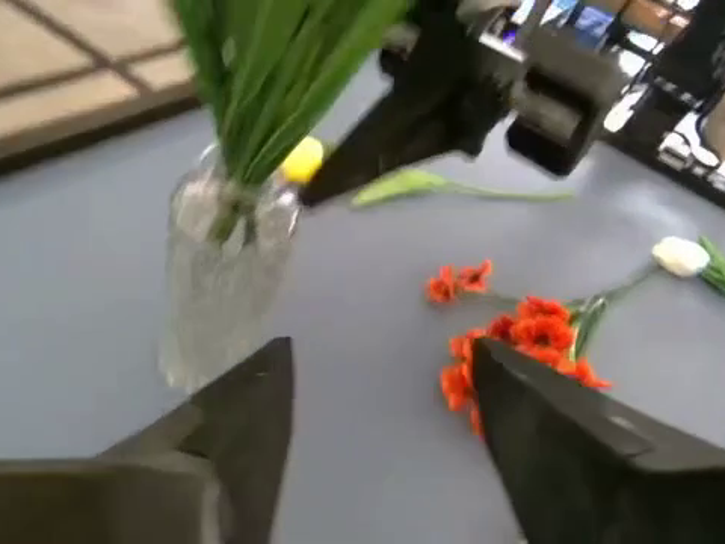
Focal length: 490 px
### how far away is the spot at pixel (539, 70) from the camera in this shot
17.7 cm

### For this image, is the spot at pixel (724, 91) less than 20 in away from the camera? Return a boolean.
False

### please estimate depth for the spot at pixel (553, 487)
7.4 cm

